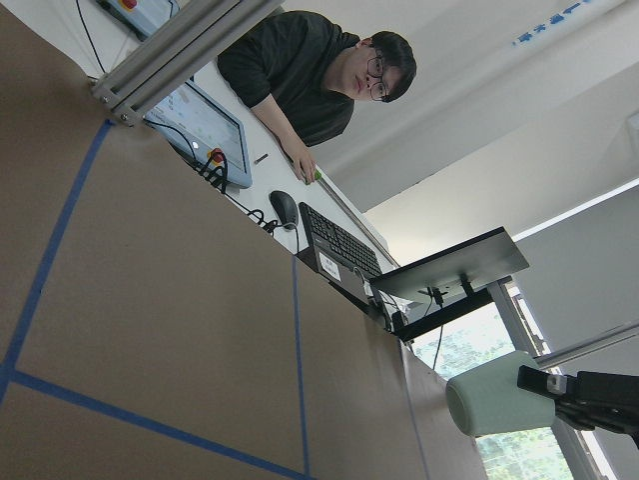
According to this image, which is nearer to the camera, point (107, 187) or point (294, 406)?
point (107, 187)

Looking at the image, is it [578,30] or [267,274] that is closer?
[267,274]

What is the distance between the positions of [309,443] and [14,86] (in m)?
0.571

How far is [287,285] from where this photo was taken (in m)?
0.808

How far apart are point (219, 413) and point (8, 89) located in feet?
1.389

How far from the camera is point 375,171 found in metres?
2.619

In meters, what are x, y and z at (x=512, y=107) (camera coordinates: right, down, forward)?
(0.956, -0.665, 2.292)

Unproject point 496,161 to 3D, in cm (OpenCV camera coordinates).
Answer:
(90.9, -41.3, 237.9)

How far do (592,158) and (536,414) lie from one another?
2421 millimetres

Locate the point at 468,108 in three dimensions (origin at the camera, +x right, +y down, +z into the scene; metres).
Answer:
(0.784, -0.701, 2.436)

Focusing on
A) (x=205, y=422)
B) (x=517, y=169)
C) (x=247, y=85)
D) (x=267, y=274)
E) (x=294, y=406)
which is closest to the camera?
(x=205, y=422)

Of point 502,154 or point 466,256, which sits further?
point 502,154

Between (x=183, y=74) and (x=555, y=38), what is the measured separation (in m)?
2.273

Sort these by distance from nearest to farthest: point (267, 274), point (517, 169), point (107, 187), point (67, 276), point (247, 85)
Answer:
point (67, 276)
point (107, 187)
point (267, 274)
point (247, 85)
point (517, 169)

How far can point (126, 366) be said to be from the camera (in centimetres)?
45.9

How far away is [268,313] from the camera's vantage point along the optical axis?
715 mm

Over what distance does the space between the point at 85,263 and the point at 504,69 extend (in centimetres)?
241.4

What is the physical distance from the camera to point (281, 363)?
683 mm

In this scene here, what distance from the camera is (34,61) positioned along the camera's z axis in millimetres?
543

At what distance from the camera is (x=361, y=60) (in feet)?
4.402

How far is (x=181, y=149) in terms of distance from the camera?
2.868 feet

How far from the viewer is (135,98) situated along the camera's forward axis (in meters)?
0.604

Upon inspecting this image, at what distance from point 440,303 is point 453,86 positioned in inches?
62.45
